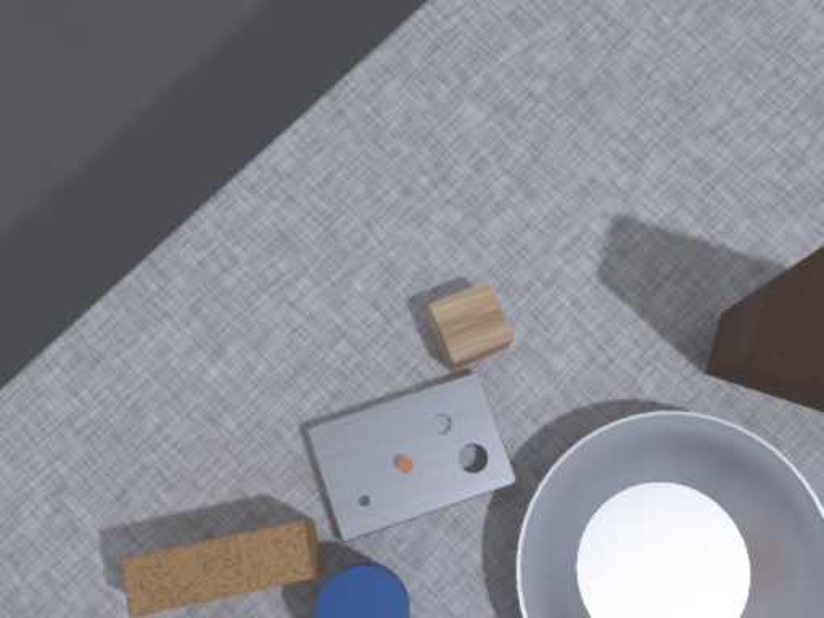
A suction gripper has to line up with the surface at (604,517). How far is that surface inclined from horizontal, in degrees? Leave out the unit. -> 1
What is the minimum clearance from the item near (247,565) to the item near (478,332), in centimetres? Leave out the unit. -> 9.1
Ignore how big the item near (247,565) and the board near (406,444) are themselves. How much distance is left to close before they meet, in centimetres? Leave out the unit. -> 1.0
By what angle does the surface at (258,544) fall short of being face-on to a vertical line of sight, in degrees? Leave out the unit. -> 0
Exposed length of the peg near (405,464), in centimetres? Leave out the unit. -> 0.7
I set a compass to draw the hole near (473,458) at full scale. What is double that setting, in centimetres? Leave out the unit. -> 1.3
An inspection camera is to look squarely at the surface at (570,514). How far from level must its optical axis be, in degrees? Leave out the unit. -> 58
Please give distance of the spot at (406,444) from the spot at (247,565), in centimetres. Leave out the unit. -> 8.9
